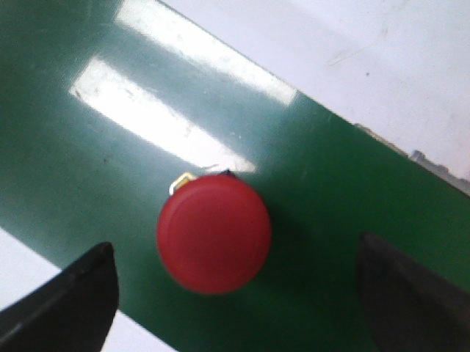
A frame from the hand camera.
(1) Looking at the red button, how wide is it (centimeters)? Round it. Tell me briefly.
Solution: Roughly 4 cm.
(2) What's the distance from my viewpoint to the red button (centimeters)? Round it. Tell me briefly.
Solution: 12 cm from the camera.
